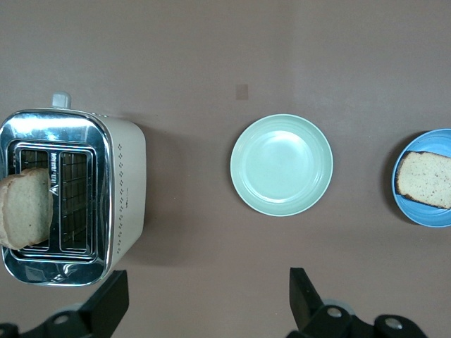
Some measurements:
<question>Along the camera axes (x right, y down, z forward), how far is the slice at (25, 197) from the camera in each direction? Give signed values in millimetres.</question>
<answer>-264, 33, 353</answer>
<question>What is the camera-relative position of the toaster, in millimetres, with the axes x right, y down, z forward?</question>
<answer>-180, -25, 361</answer>
